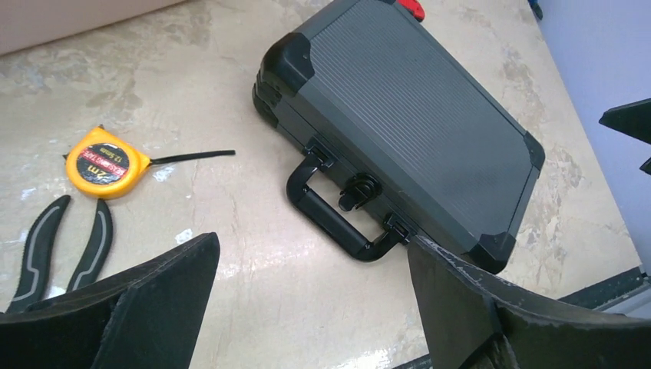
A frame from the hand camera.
### Pick the nearer of point x=522, y=16 and point x=409, y=108.
point x=409, y=108

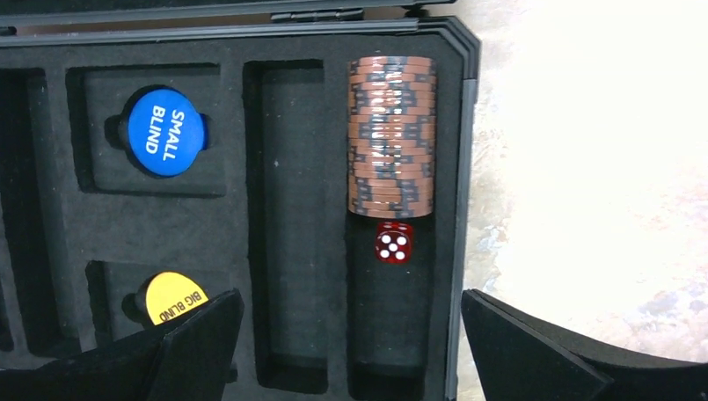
### Pick the nearer of point x=418, y=122 and point x=659, y=344.
point x=418, y=122

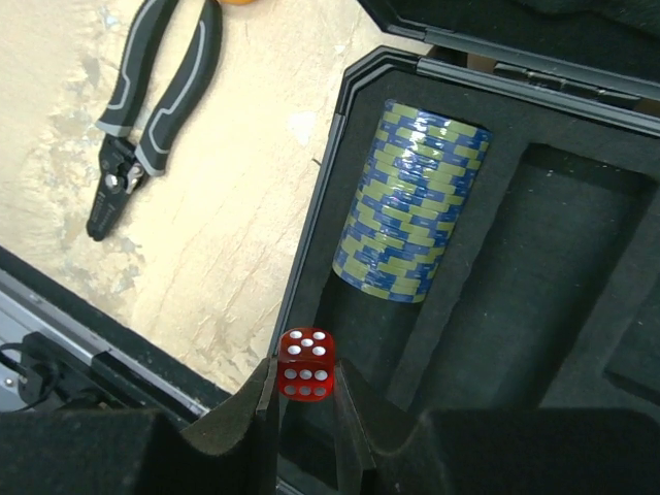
### Pick the nearer of point x=350, y=318 and point x=504, y=80.
point x=504, y=80

